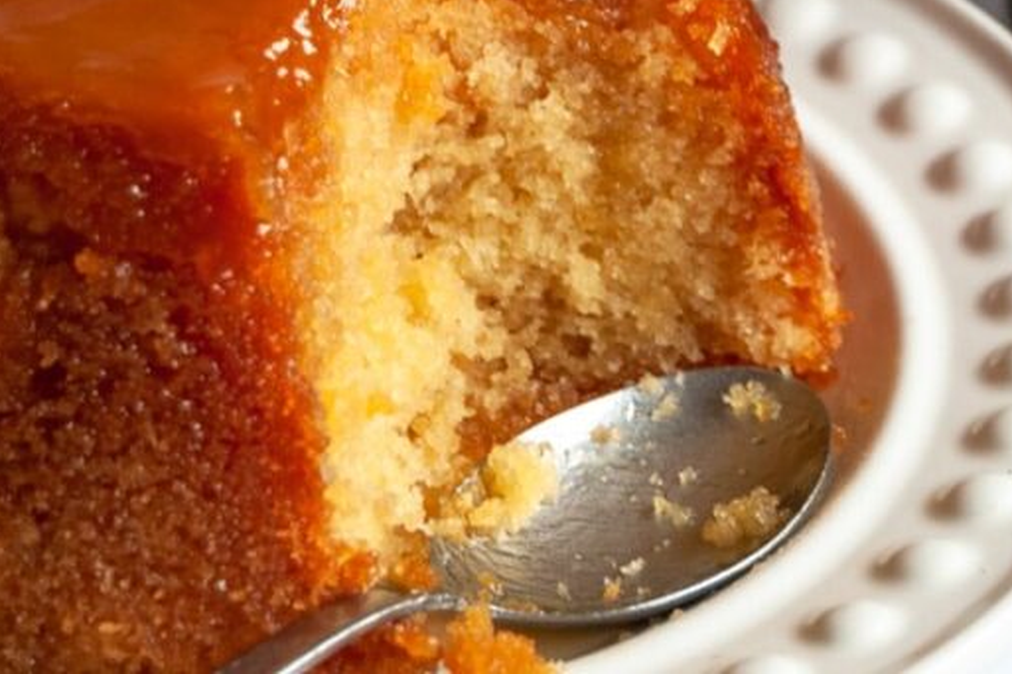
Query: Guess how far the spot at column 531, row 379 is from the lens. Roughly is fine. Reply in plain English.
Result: 51 centimeters, roughly.
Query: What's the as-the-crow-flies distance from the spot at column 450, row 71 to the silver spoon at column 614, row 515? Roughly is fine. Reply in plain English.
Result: Estimated: 6 centimeters.
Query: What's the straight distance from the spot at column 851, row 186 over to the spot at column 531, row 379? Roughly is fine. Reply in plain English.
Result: The distance is about 5 centimeters.
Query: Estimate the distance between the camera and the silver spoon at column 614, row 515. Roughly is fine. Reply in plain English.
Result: Its depth is about 48 centimeters.
